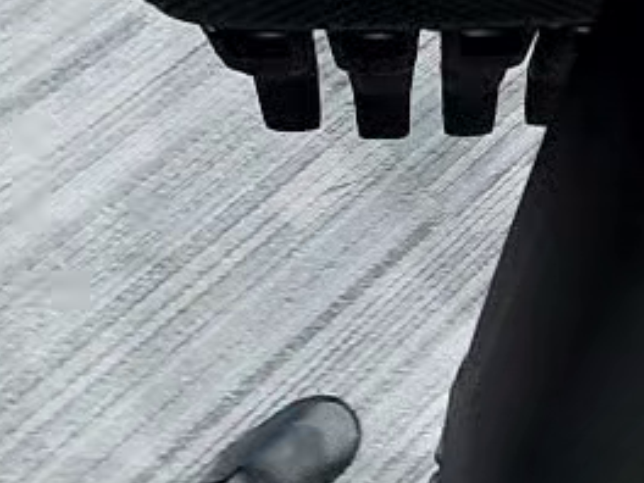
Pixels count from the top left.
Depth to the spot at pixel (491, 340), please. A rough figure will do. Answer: 0.07 m.
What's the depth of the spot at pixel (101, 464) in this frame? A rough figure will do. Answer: 0.59 m.
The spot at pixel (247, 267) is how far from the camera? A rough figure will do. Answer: 0.62 m.
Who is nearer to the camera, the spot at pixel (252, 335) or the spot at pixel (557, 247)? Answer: The spot at pixel (557, 247).
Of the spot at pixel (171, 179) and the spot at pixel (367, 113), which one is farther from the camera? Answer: The spot at pixel (171, 179).
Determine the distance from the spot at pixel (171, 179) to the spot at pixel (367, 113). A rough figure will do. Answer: 0.47 m.
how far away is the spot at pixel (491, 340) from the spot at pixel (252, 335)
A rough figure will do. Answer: 0.54 m.
